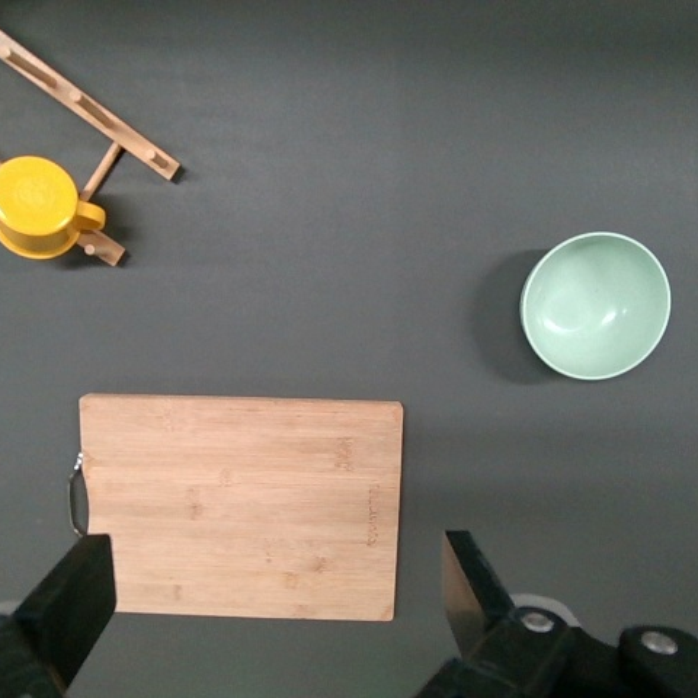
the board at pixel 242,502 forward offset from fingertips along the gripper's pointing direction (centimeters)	41.2
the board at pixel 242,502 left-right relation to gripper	left
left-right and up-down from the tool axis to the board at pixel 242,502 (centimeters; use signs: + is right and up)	(-6.7, -12.7)
